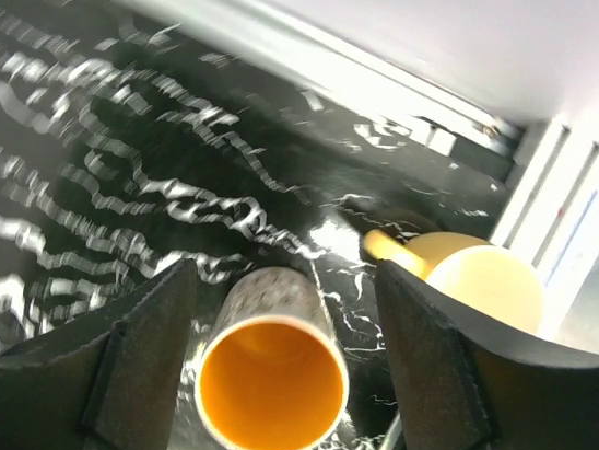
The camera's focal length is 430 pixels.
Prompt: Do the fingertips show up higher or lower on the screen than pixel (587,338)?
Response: In the image, the fingertips appear higher than pixel (587,338).

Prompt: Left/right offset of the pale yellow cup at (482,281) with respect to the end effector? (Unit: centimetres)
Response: Best guess: 12.3 cm right.

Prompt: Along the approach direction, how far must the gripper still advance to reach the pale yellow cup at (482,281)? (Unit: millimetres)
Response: Roughly 58 mm.

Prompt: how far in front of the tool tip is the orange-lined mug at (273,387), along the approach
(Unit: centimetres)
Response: Approximately 2.4 cm.

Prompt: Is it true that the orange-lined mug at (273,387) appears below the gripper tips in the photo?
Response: Yes.

